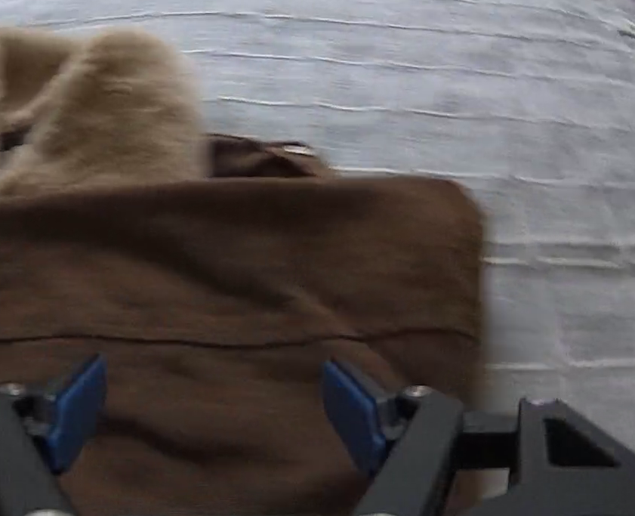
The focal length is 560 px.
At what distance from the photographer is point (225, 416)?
23.2 centimetres

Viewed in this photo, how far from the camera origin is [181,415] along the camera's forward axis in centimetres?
23.0

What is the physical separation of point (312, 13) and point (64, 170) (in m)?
0.313

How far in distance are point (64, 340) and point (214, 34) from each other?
331 mm

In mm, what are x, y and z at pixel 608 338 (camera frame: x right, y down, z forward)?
(172, 46, 294)

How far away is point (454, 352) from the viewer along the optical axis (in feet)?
0.832

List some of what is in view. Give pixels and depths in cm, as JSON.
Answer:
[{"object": "coat", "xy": [129, 267], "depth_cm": 26.8}]

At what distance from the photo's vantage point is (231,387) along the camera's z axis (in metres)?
0.240

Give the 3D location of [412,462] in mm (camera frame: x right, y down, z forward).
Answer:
(15, 29, 78)

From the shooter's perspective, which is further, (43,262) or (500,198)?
(500,198)

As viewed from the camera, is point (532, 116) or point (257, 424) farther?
point (532, 116)

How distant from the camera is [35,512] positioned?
0.187 ft

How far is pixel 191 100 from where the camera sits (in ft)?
1.074

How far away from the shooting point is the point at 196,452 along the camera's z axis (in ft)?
0.734

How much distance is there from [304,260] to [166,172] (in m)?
0.092

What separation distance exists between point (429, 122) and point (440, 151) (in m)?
0.033

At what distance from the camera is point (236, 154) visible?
1.083 feet

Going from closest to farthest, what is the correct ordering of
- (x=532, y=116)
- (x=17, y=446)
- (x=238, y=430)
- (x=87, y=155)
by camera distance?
(x=17, y=446) < (x=238, y=430) < (x=87, y=155) < (x=532, y=116)
